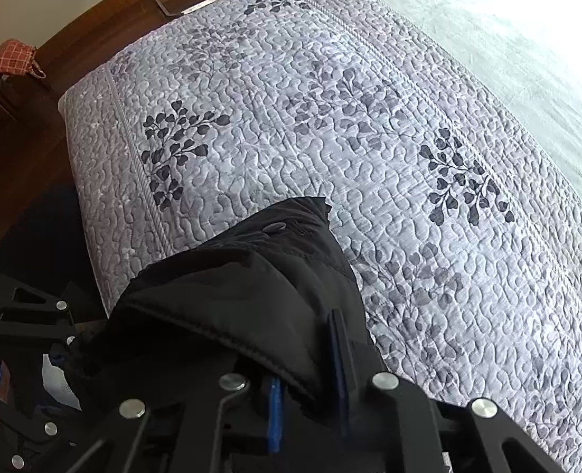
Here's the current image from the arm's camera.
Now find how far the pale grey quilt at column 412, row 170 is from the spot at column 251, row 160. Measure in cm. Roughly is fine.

about 24cm

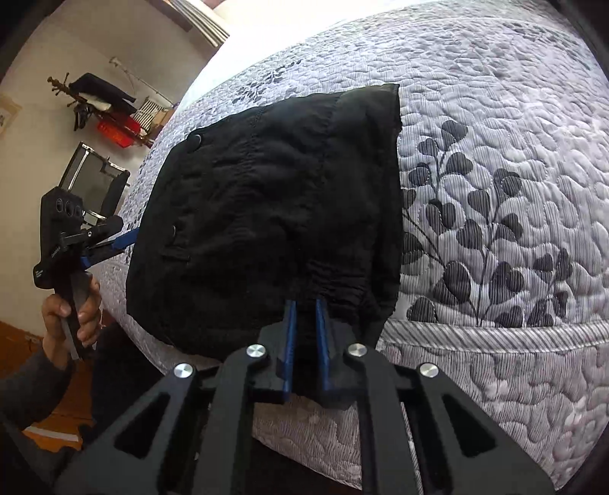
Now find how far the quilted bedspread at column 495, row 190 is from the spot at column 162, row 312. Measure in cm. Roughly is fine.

about 28cm

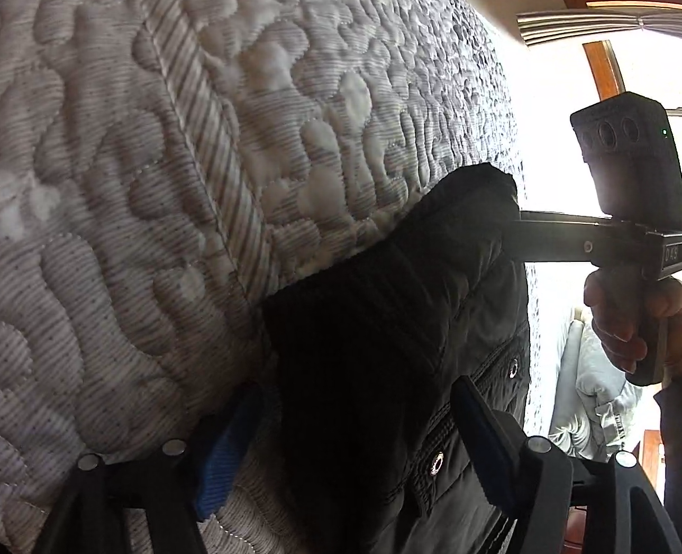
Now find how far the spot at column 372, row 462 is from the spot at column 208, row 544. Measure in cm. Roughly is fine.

about 8cm

